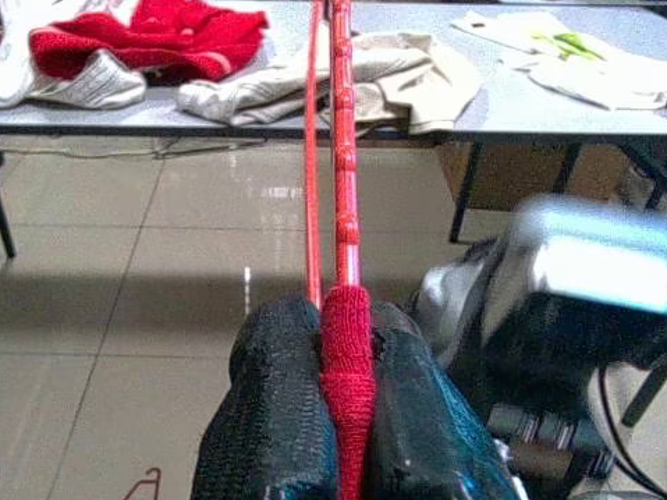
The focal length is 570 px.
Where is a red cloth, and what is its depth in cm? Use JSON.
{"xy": [177, 35], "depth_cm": 80.6}
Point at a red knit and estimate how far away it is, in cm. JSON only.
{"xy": [347, 348], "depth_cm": 7.1}
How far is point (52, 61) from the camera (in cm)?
75.8
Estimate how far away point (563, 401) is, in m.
0.177
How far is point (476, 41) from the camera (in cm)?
95.8
